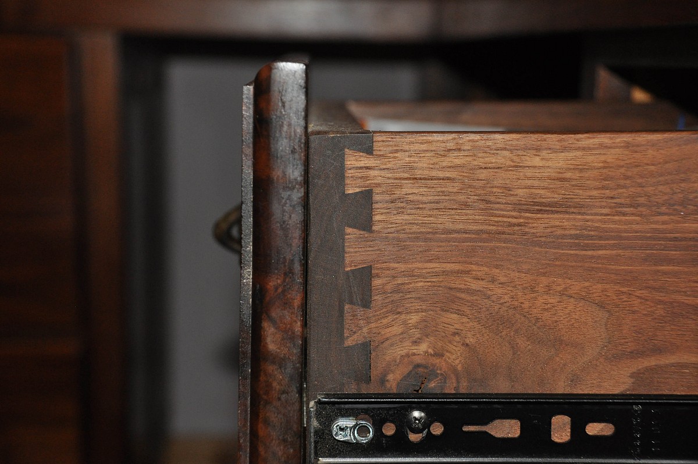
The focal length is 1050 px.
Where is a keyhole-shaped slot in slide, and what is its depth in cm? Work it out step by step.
Position in the image: (498, 428)
Endpoints: (463, 428), (520, 427)
Apparent size = sqrt((520 - 463)^2 + (428 - 427)^2) = 57 px
Physical size: about 2.5 cm
Depth = focal length * physical size / apparent size = 1050 * 2.5 / 57 = 46.1 cm
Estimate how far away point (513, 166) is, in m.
0.438
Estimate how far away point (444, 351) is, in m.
0.447
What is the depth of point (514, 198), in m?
0.439
